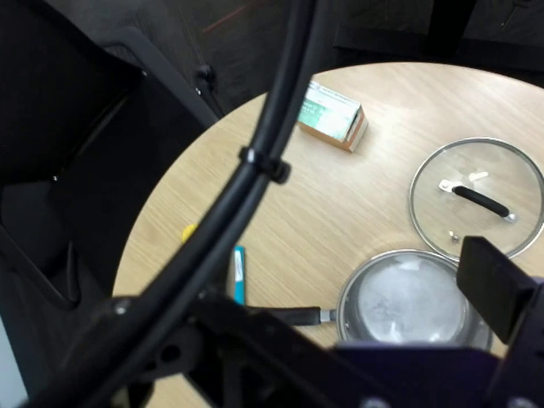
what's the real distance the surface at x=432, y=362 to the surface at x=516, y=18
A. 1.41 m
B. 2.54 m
A
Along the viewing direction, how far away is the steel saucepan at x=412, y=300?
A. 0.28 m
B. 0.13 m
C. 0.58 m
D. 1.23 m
C
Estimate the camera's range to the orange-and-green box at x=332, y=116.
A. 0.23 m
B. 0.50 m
B
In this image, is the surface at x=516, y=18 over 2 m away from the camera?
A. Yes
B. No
B
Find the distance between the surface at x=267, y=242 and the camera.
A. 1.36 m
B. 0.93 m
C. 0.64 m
C
